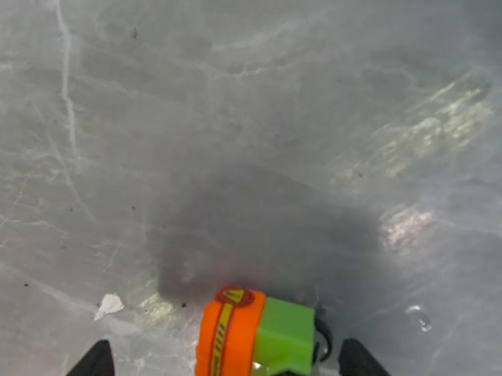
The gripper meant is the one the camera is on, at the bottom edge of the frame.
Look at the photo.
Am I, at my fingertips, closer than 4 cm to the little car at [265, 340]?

yes

